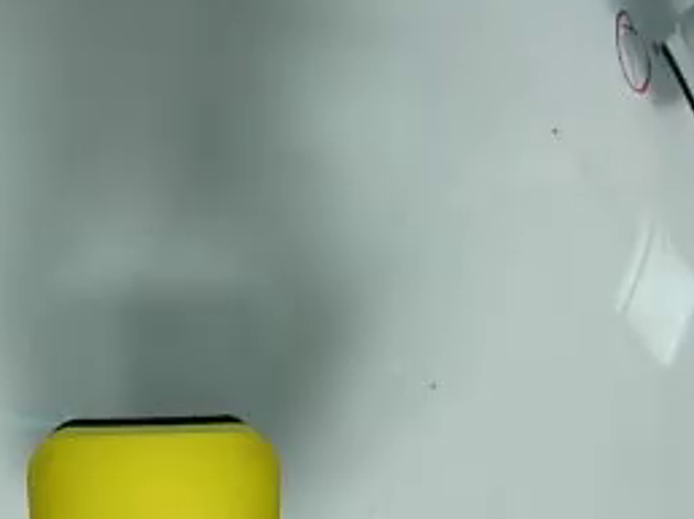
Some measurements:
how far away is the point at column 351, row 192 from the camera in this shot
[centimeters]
~17 cm
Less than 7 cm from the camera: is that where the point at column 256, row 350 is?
nope
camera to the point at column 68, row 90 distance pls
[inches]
~6 in
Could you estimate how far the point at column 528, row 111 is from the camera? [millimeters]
~196 mm
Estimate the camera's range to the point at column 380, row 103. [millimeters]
~177 mm
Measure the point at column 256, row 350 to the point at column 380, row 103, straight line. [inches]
~3 in
